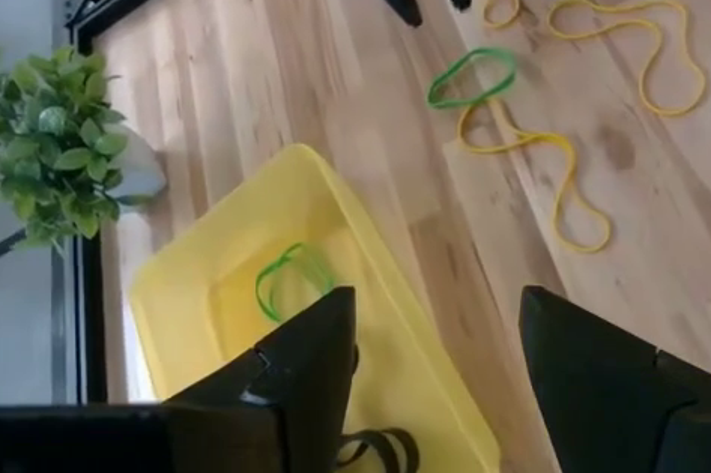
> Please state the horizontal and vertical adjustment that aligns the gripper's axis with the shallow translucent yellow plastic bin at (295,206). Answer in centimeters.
To line the gripper up with the shallow translucent yellow plastic bin at (295,206) in its own frame, it should move 9.8 centimetres left and 6.2 centimetres down.
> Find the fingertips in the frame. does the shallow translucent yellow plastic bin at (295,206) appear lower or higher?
In the frame, the shallow translucent yellow plastic bin at (295,206) appears higher than the fingertips.
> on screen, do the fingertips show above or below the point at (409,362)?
The fingertips appear above the point at (409,362) in the photo.
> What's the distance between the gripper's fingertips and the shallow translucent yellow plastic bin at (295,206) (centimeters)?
The shallow translucent yellow plastic bin is located 30.0 centimetres from the end effector's fingertips.
